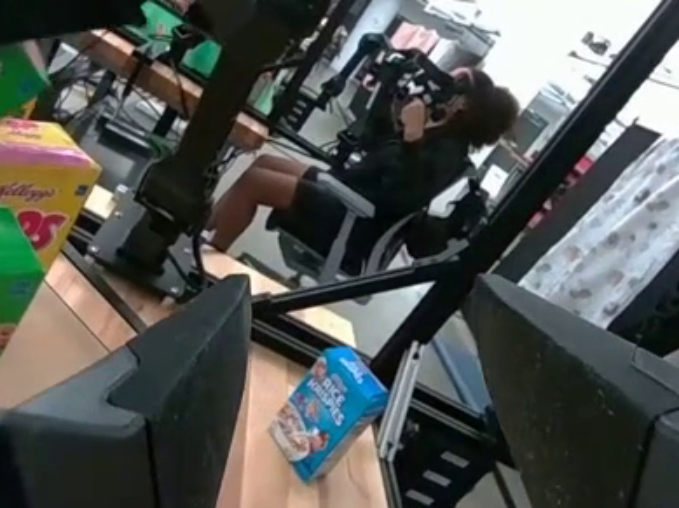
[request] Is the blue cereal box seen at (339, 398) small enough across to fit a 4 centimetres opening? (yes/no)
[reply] no
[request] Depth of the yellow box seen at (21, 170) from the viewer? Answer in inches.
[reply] Estimated at 10.1 inches.
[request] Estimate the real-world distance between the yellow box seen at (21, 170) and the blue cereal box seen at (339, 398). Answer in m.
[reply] That's roughly 0.415 metres.
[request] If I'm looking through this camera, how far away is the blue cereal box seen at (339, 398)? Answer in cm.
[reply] That's 57.5 centimetres.
